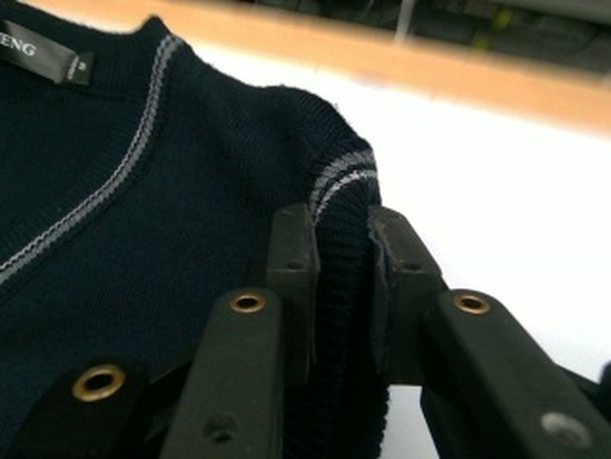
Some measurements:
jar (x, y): Not found
